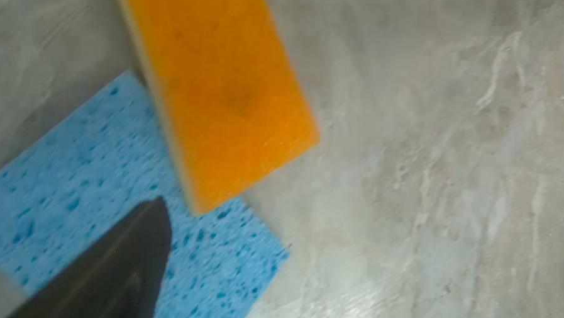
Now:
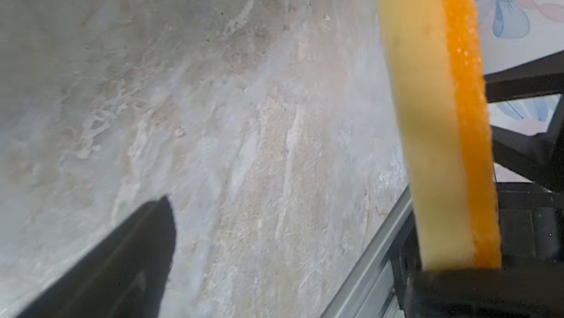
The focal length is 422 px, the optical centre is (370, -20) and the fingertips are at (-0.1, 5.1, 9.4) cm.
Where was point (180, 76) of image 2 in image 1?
[447, 140]
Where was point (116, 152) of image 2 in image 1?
[413, 188]
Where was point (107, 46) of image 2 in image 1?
[405, 117]
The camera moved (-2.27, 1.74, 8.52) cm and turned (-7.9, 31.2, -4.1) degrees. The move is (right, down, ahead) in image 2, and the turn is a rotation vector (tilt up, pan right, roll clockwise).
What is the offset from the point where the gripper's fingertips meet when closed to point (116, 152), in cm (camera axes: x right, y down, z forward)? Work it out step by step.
In image 1: (413, 188)
Lens distortion: small
Corrected for the turn = (413, 188) rotated by (7.9, -31.2, 4.1) degrees = (160, 131)
Shift in x = 160 − 116 = 44 px
Pixels from centre = 160 − 370 = -210 px
Depth = (focal length × move right − pixels from centre × move ahead) ÷ shift = (422 × (-2.27) − (-210) × 8.52) ÷ 44 = (-957.94 − (-1789.2)) ÷ 44 = 831.26 ÷ 44 = 18.9 cm
Right of the camera ≈ -11.4 cm
Down from the camera ≈ 7.1 cm
From the fingertips = (right, down, depth) − fingertips = (-11.4, 7.1, 18.9) − (-0.1, 5.1, 9.4) = (-11.3, 2.0, 9.5) cm
Between the fingers? no
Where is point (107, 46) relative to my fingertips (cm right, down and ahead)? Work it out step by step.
In image 1: (405, 117)
Lens distortion: small
Corrected for the turn = (405, 117) rotated by (7.9, -31.2, 4.1) degrees = (154, 59)
Shift in x = 154 − 107 = 47 px
Pixels from centre = 154 − 370 = -216 px
Depth = (focal length × move right − pixels from centre × move ahead) ÷ shift = (422 × (-2.27) − (-216) × 8.52) ÷ 47 = (-957.94 − (-1840.32)) ÷ 47 = 882.38 ÷ 47 = 18.8 cm
Right of the camera ≈ -11.7 cm
Down from the camera ≈ 2.7 cm
From the fingertips = (right, down, depth) − fingertips = (-11.7, 2.7, 18.8) − (-0.1, 5.1, 9.4) = (-11.6, -2.4, 9.4) cm
Between the fingers? no
